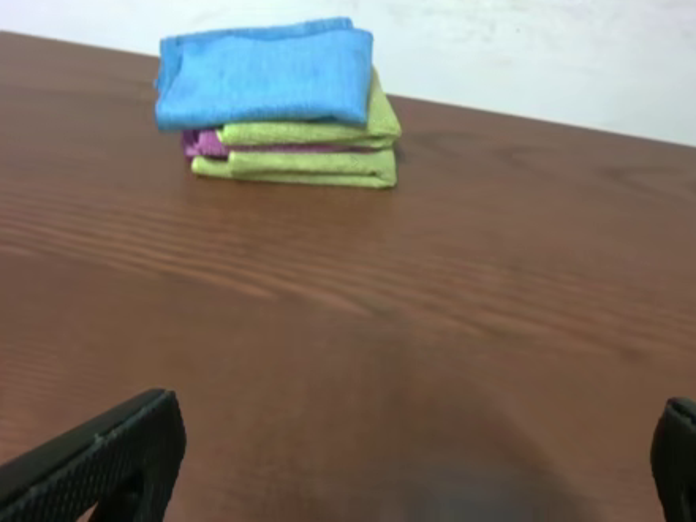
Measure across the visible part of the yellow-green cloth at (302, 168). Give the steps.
Real span ≈ 16.4 cm
Edge pixels: (192, 168), (394, 168)
Apparent span = 394 − 192 = 202 px
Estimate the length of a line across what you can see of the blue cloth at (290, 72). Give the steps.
Real span ≈ 16.9 cm
Edge pixels: (159, 76), (371, 70)
Apparent span = √((371 − 159)² + (76 − 70)²) = 212 px
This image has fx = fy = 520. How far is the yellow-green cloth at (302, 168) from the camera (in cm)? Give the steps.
Distance = focal length × real span / apparent span = 520 × 16.4 / 202 = 42.2 cm
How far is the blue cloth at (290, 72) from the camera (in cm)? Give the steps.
Distance = focal length × real span / apparent span = 520 × 16.9 / 212 = 41.5 cm
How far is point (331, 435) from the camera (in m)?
0.26
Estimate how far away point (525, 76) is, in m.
0.61
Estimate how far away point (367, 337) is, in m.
0.31
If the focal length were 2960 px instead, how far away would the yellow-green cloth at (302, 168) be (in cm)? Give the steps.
Distance = focal length × real span / apparent span = 2960 × 16.4 / 202 = 240.3 cm
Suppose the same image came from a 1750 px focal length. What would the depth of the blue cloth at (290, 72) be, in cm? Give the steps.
Distance = focal length × real span / apparent span = 1750 × 16.9 / 212 = 139.5 cm
